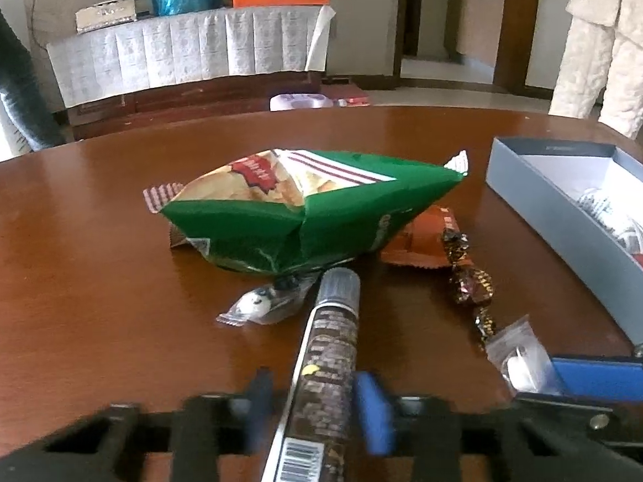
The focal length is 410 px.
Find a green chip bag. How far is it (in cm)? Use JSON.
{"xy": [305, 210], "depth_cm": 16.8}
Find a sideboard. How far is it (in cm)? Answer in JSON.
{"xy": [194, 50], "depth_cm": 147.0}
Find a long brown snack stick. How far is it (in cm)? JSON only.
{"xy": [330, 354], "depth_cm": 15.9}
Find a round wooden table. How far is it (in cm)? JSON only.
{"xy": [56, 271], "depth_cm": 23.1}
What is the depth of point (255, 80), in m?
1.638
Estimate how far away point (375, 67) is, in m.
2.079
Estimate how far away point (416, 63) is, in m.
2.876
